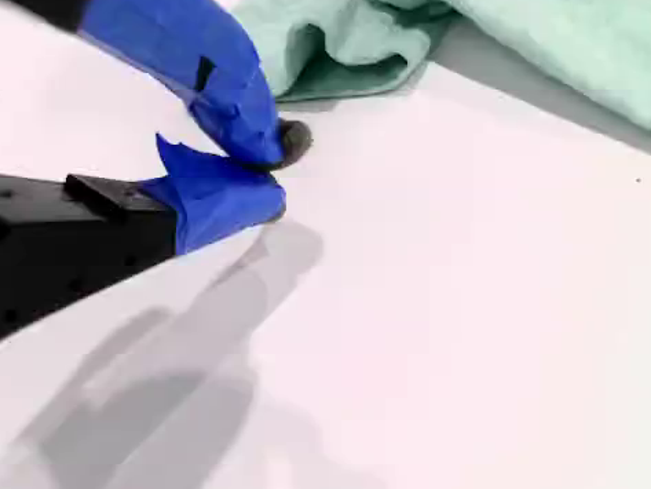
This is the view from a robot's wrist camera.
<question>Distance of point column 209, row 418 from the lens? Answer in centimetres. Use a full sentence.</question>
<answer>The photo places point column 209, row 418 at a depth of 12.9 centimetres.</answer>
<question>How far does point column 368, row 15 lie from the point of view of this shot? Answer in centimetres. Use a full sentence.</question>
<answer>Point column 368, row 15 lies at roughly 16.8 centimetres from the camera.</answer>
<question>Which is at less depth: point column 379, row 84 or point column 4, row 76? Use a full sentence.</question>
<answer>Depth-wise, of point column 379, row 84 and point column 4, row 76, the nearer is point column 379, row 84.</answer>
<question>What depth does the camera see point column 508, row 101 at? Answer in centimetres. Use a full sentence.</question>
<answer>From the lens, point column 508, row 101 is about 15.0 centimetres away.</answer>
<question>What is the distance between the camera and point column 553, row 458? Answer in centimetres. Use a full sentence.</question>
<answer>From the lens, point column 553, row 458 is about 10.5 centimetres away.</answer>
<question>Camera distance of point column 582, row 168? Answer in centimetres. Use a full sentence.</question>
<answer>Point column 582, row 168 sits 13.2 centimetres from the camera.</answer>
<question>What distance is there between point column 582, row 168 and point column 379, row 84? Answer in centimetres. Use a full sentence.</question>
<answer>The vector from point column 582, row 168 to point column 379, row 84 has a length of 6.1 centimetres.</answer>
